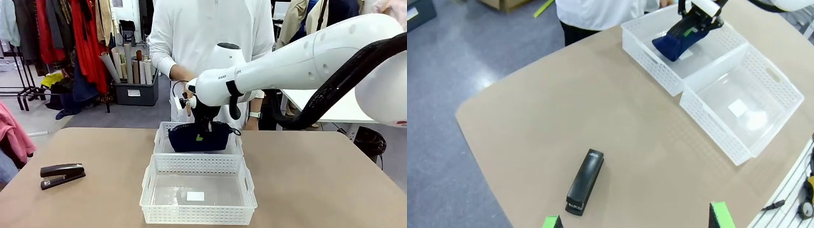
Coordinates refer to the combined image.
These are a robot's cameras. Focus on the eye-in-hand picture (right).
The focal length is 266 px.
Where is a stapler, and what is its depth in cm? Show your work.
Position in the image: (584, 180)
Opposite edges: (571, 213), (596, 151)
Size in the image = sqrt((596 - 571)**2 + (213 - 151)**2) = 67 px
Real size ~ 11.9 cm
Depth = focal length * real size / size in the image = 266 * 11.9 / 67 = 47.2 cm
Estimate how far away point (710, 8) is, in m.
0.451
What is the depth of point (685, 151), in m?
0.541
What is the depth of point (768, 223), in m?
0.611
